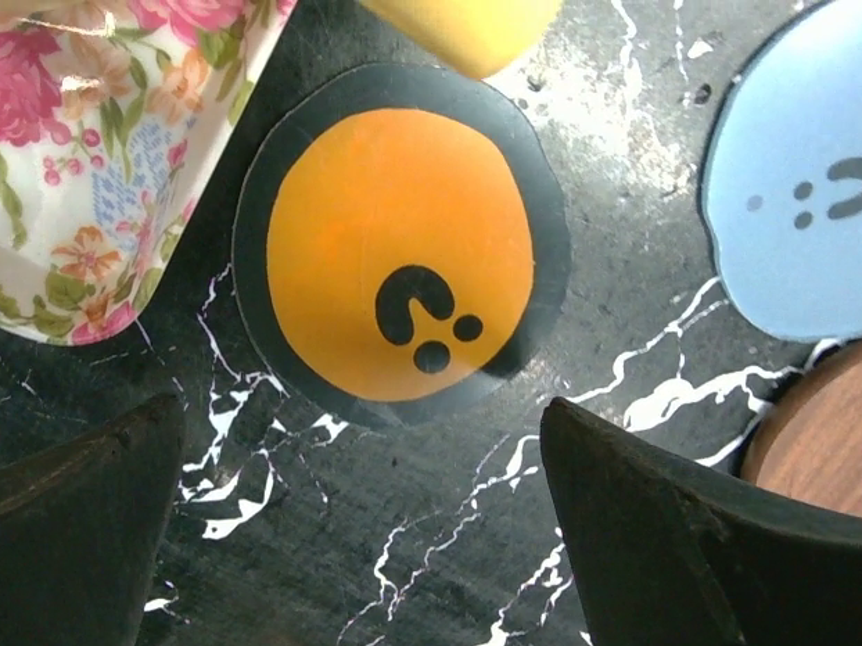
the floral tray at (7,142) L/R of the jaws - Left.
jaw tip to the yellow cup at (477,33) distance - 4.4 inches.
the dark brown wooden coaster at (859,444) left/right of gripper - Right.
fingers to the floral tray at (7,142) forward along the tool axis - 1.4 inches.
